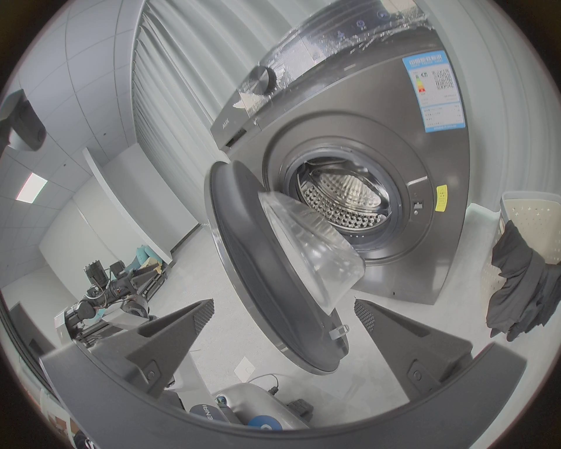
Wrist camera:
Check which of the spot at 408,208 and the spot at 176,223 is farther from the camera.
The spot at 176,223
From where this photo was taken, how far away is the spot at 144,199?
241.6 cm
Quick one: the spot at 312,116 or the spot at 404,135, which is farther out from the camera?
The spot at 312,116
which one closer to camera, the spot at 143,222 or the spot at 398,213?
The spot at 398,213
